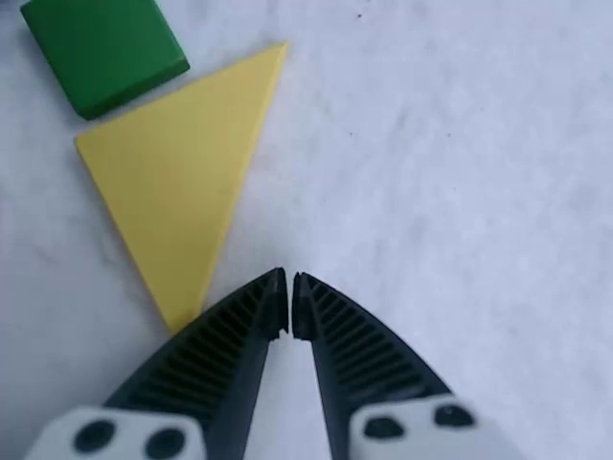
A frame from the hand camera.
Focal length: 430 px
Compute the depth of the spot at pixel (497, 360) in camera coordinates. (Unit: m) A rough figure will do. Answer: roughly 0.14 meters
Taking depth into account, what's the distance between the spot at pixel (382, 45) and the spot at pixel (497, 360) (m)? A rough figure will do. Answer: roughly 0.11 meters
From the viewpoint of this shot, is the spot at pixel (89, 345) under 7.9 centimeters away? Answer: no
